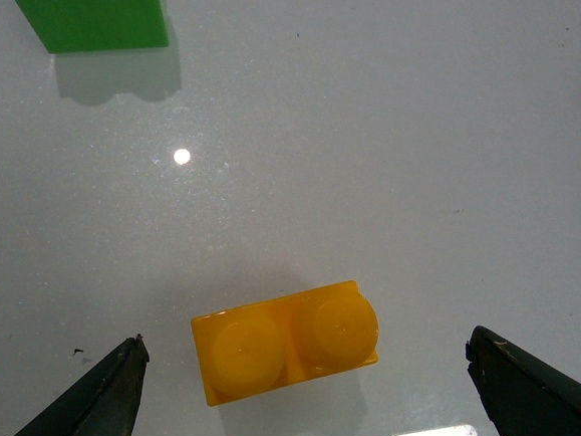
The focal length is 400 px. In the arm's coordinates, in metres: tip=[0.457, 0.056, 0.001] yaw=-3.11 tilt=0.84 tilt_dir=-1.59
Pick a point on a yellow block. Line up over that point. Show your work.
Yellow block: pixel (261, 347)
Where the gripper would land: (281, 339)
Error right in the picture ≈ -0.006 m
Error up in the picture ≈ -0.003 m
Picture right, in the arm's axes = (cos(yaw), sin(yaw)) = (cos(-3.11), sin(-3.11)) = (-1.000, -0.032)
Picture up, in the arm's axes = (-sin(yaw), cos(yaw)) = (0.032, -1.000)
Move = error right × picture right + error up × picture up = -0.006 × (-1.000, -0.032) + (-0.003) × (0.032, -1.000) = (0.006, 0.003) m
Goal = tip + move = (0.457, 0.056) + (0.006, 0.003) = (0.463, 0.059) m
Length of the move = √(0.006² + 0.003²) = 0.007 m
Lined up already (within 0.02 m)? 0.007 < 0.02, so yes
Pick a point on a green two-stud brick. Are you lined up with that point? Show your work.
Green two-stud brick: pixel (69, 25)
Where the gripper would land: (281, 339)
Error right in the picture ≈ -0.100 m
Error up in the picture ≈ 0.149 m
Picture right, in the arm's axes = (cos(yaw), sin(yaw)) = (cos(-3.11), sin(-3.11)) = (-1.000, -0.032)
Picture up, in the arm's axes = (-sin(yaw), cos(yaw)) = (0.032, -1.000)
Move = error right × picture right + error up × picture up = -0.100 × (-1.000, -0.032) + 0.149 × (0.032, -1.000) = (0.105, -0.146) m
Goal = tip + move = (0.457, 0.056) + (0.105, -0.146) = (0.562, -0.090) m
Length of the move = √(0.105² + (-0.146)²) = 0.180 m
Lined up (within 0.02 m)? 0.180 ≥ 0.02, so no
